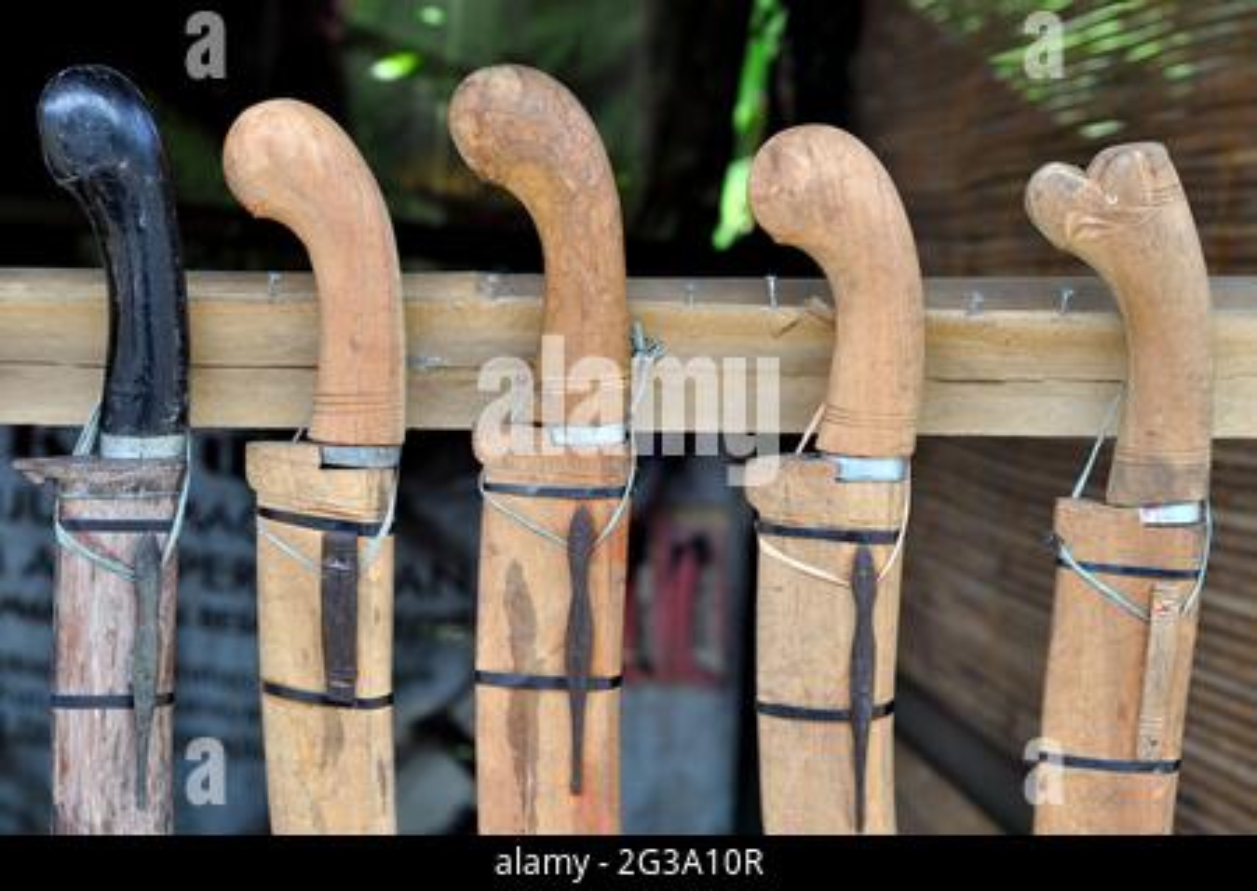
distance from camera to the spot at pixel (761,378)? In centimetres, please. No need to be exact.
about 94 centimetres
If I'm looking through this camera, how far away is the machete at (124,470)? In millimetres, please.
about 905 millimetres
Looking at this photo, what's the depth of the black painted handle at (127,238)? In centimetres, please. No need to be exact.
about 89 centimetres
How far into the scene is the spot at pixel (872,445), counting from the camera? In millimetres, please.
about 910 millimetres
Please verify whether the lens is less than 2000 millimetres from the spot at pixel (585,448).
yes
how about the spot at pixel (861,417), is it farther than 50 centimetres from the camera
yes
